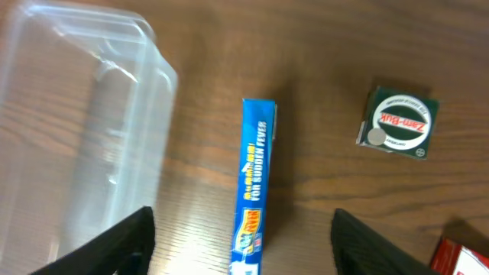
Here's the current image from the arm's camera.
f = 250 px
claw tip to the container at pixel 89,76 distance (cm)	31
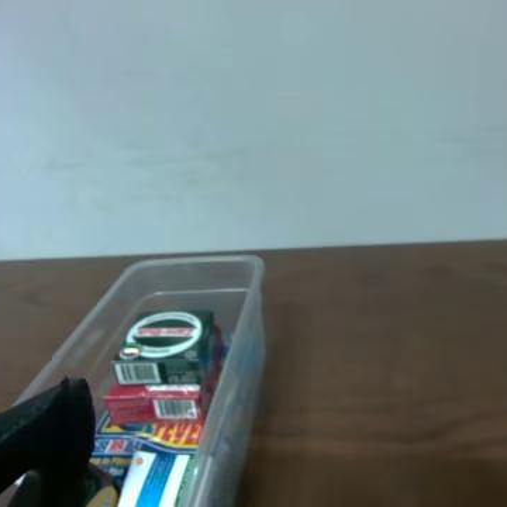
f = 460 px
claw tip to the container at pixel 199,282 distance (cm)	35
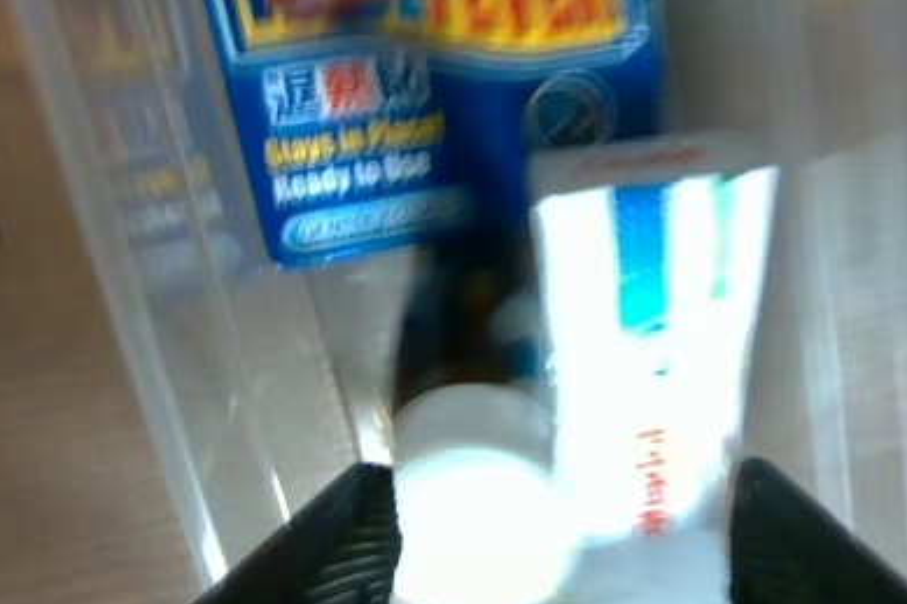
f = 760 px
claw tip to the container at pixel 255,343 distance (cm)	14
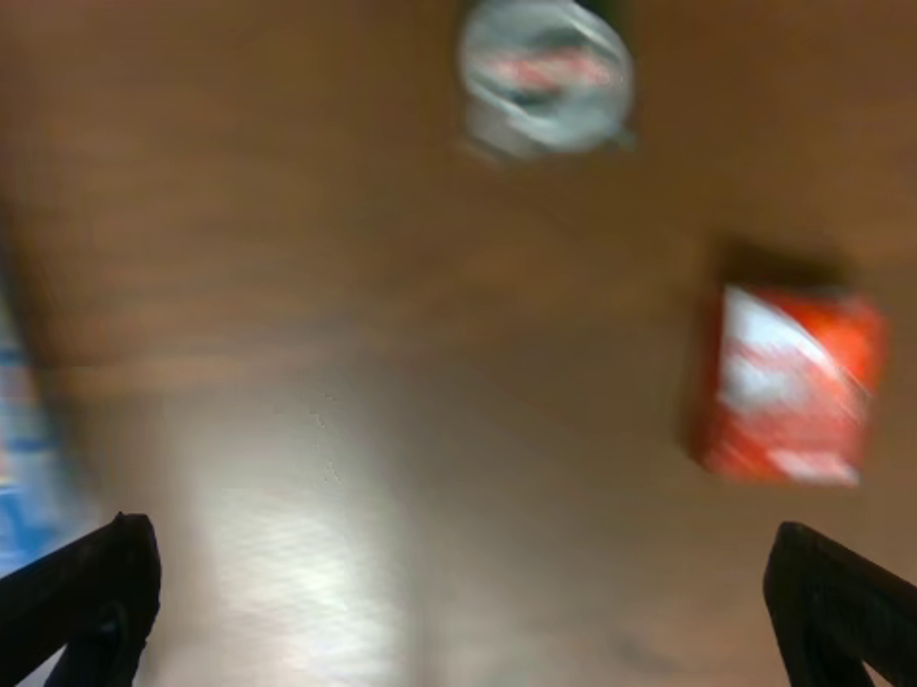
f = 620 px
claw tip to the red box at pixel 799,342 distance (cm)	24
